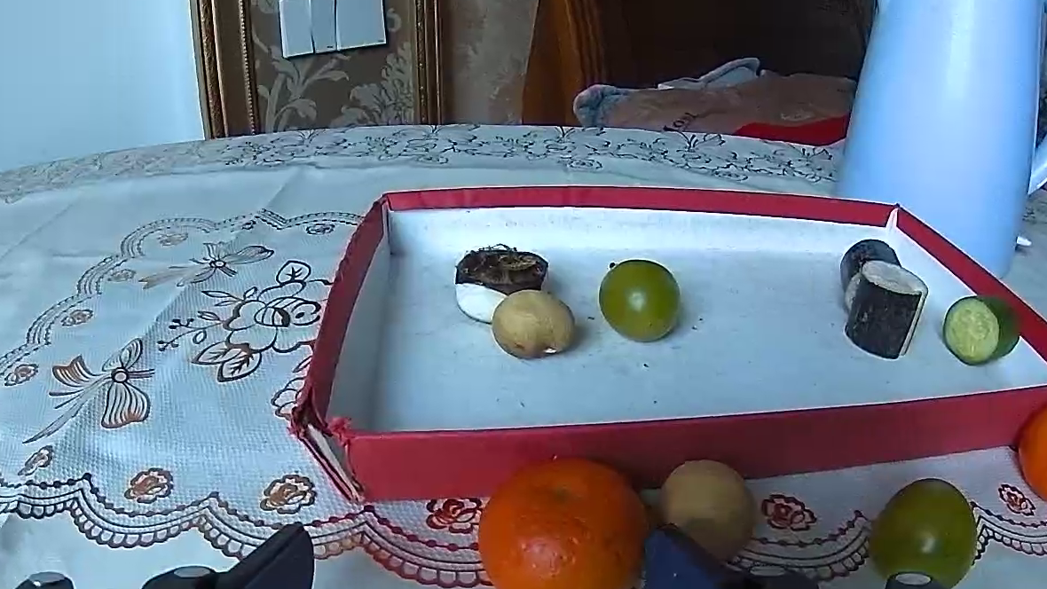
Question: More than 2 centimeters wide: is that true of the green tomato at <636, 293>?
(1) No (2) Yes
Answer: 2

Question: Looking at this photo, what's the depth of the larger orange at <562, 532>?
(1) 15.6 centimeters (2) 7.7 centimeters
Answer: 1

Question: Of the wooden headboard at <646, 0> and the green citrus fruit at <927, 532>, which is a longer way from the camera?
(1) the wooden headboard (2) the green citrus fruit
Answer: 1

